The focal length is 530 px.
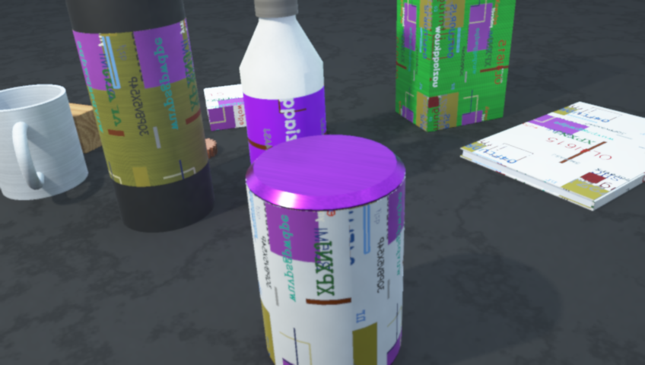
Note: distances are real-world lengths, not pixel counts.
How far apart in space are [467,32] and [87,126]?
15.61 inches

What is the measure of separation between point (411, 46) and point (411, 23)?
0.023 m

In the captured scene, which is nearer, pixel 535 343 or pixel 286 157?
pixel 286 157

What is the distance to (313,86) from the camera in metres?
0.382

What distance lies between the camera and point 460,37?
1.727 ft

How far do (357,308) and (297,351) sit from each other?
4.0cm

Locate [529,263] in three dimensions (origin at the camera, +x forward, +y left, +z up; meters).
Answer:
(0.352, -0.136, -0.053)

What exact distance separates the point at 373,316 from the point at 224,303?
118mm

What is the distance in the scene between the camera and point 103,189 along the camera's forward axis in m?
0.478

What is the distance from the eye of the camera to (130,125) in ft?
1.210

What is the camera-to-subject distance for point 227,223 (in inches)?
16.35

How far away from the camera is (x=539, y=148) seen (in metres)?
0.490

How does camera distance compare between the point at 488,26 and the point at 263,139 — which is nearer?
the point at 263,139

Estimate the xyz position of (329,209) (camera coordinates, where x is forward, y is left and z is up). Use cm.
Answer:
(21.6, -0.3, -1.1)

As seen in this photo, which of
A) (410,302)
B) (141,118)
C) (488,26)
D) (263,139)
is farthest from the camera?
(488,26)

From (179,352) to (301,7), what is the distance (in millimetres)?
1152

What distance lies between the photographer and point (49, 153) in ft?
1.508

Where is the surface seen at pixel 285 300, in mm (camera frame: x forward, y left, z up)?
(246, 17, -54)

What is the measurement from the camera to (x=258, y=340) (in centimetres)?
30.1

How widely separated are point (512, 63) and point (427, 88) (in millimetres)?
302

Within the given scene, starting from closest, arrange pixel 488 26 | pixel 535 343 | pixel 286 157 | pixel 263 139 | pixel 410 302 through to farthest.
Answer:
pixel 286 157 < pixel 535 343 < pixel 410 302 < pixel 263 139 < pixel 488 26

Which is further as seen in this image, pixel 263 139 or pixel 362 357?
pixel 263 139

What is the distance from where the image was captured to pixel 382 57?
0.846 m
